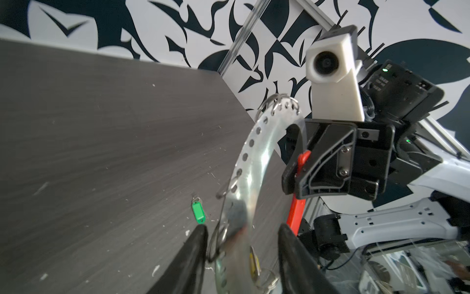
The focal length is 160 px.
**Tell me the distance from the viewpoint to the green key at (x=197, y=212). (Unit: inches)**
About 14.8 in.

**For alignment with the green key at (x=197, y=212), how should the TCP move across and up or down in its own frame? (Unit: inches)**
It's 3.8 in to the left and 8.6 in down.

